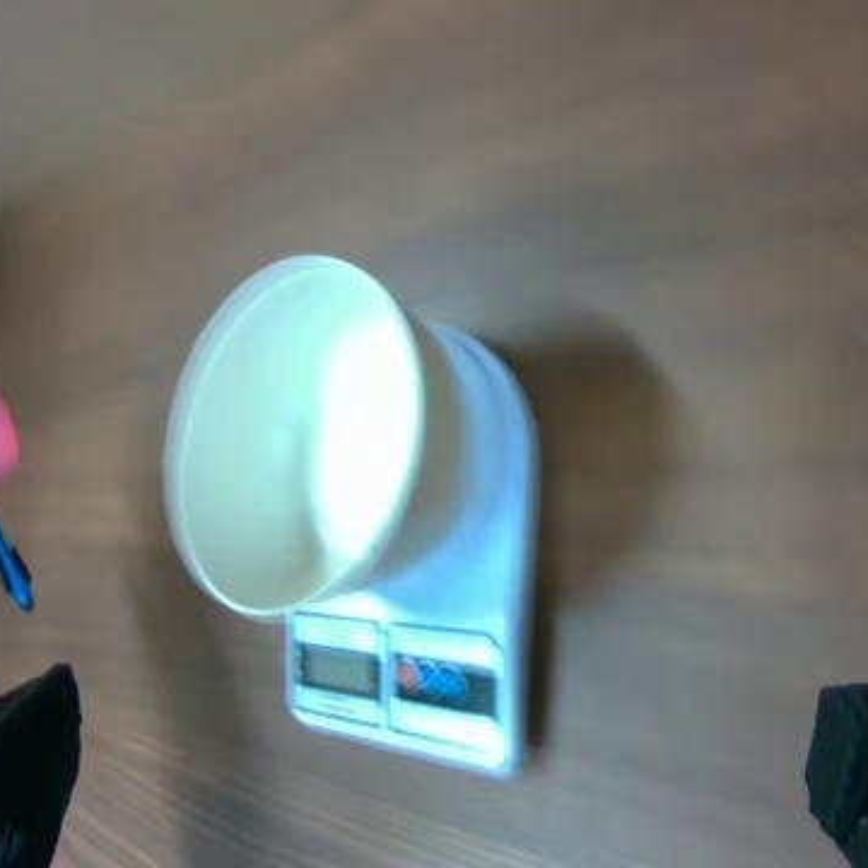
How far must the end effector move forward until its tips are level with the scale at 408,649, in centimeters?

24.3 centimeters

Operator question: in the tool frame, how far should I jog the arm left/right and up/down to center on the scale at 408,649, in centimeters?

2.6 centimeters to the left / 19.4 centimeters down

